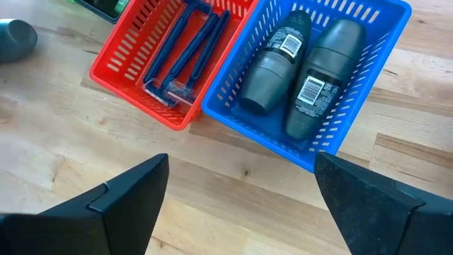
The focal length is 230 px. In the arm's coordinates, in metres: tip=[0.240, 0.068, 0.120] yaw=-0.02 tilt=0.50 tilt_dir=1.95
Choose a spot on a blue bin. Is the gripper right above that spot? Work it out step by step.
Blue bin: pixel (369, 78)
Going straight down, the gripper lands at: (263, 158)
Gap right in the image ≈ 0.085 m
Gap up in the image ≈ 0.063 m
Image right, in the arm's axes = (cos(yaw), sin(yaw)) = (cos(-0.02), sin(-0.02)) = (1.000, -0.020)
Image up, in the arm's axes = (-sin(yaw), cos(yaw)) = (0.020, 1.000)
Move = gap right × image right + gap up × image up = 0.085 × (1.000, -0.020) + 0.063 × (0.020, 1.000) = (0.086, 0.061) m
Goal = tip + move = (0.240, 0.068) + (0.086, 0.061) = (0.326, 0.129) m
Length of the move = √(0.086² + 0.061²) = 0.105 m
Lined up (within 0.02 m)? 0.105 ≥ 0.02, so no
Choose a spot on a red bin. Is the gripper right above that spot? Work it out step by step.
Red bin: pixel (134, 78)
Going straight down, the gripper lands at: (263, 158)
Gap right in the image ≈ -0.143 m
Gap up in the image ≈ 0.089 m
Image right, in the arm's axes = (cos(yaw), sin(yaw)) = (cos(-0.02), sin(-0.02)) = (1.000, -0.020)
Image up, in the arm's axes = (-sin(yaw), cos(yaw)) = (0.020, 1.000)
Move = gap right × image right + gap up × image up = -0.143 × (1.000, -0.020) + 0.089 × (0.020, 1.000) = (-0.141, 0.092) m
Goal = tip + move = (0.240, 0.068) + (-0.141, 0.092) = (0.099, 0.160) m
Length of the move = √((-0.141)² + 0.092²) = 0.168 m
Lined up (within 0.02 m)? 0.168 ≥ 0.02, so no
